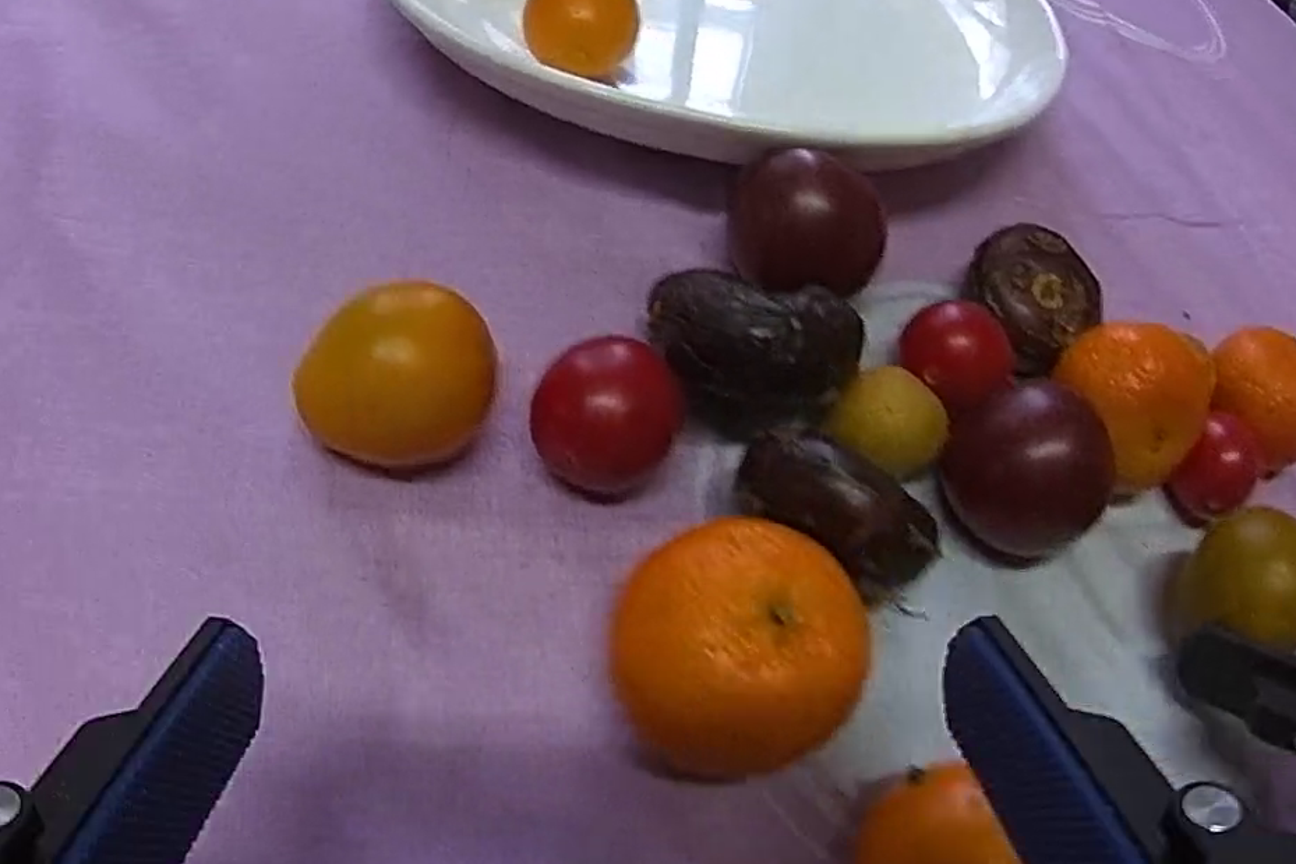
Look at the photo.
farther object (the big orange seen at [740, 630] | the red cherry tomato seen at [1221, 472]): The red cherry tomato
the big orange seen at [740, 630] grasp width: 4.3 centimetres
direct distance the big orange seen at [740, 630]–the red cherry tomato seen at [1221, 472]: 14.9 centimetres
